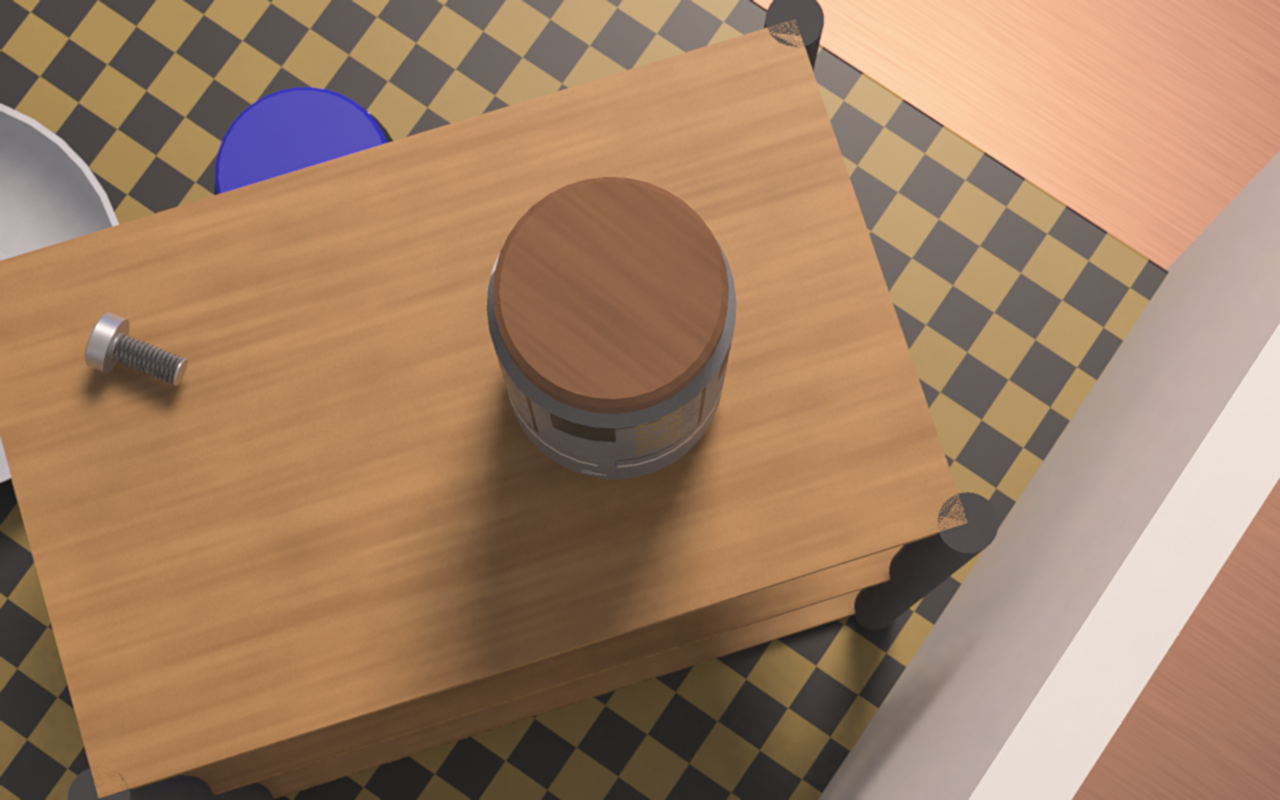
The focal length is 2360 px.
the jar near (612, 326) to the spot at pixel (984, 657) dist (cm): 18
foreground pick, the jar near (612, 326) vs the bolt near (130, 351): jar
range delta the spot at pixel (6, 510) minus the spot at pixel (1176, 551) (cm): 52
3D distance between the spot at pixel (309, 122) and the bolt near (130, 351) (cm): 25
the spot at pixel (309, 122) depth from viewpoint (cm): 100
